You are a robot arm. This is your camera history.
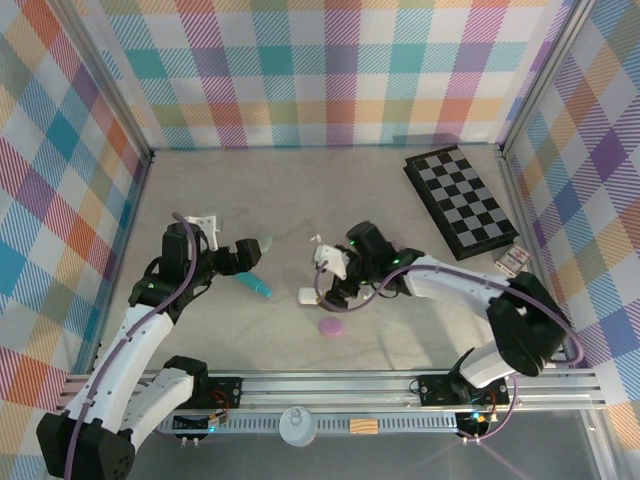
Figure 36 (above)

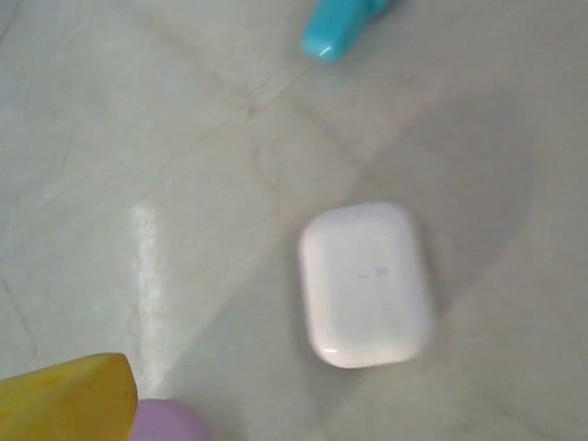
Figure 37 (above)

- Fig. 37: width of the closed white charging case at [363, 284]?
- 5 centimetres
